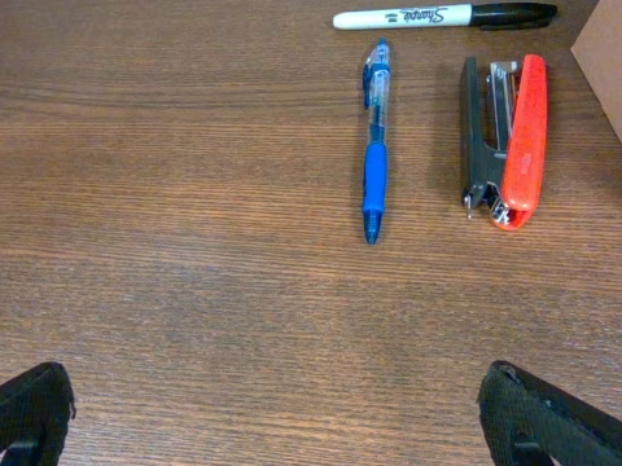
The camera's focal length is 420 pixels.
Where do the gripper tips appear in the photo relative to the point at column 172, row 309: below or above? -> below
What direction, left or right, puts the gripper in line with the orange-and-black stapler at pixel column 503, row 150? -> right
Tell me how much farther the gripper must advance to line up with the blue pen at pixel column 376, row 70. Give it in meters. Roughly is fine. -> 0.20 m
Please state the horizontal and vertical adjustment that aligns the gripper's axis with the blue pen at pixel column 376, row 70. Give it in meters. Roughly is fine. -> right: 0.06 m, then up: 0.05 m
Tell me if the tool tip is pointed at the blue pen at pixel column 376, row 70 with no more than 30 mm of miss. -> no
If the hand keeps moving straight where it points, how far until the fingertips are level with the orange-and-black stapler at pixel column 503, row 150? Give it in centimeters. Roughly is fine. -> 13 cm
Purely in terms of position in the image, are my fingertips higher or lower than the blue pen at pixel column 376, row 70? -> lower
